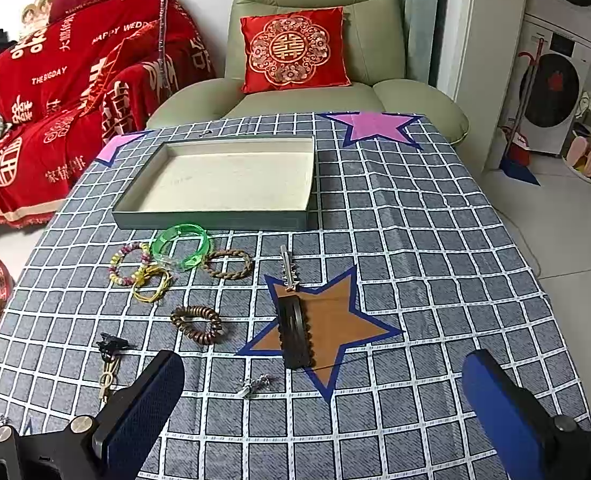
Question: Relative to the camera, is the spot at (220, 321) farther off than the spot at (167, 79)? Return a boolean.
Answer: False

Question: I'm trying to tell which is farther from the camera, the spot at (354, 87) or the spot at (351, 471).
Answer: The spot at (354, 87).

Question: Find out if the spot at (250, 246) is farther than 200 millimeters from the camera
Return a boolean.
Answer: True

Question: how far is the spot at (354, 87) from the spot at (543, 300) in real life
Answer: 1026 millimeters.

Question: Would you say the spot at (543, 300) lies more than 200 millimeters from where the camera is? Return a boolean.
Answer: True

